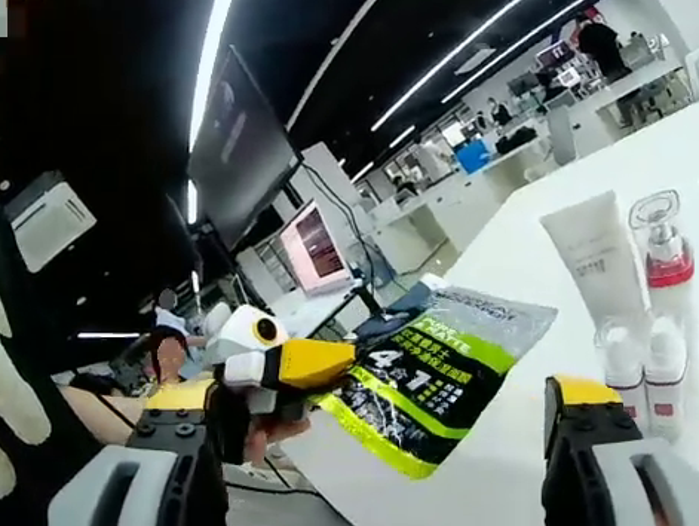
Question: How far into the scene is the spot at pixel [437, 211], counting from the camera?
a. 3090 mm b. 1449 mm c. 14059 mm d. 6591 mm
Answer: a

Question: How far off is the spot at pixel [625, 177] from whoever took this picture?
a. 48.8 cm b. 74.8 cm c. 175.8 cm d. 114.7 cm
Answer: a

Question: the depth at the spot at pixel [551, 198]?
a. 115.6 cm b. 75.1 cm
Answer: b

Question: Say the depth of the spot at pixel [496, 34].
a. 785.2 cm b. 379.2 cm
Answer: b

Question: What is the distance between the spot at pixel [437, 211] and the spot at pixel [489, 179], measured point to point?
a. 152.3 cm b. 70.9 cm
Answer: b

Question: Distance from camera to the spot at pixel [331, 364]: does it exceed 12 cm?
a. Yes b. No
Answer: a

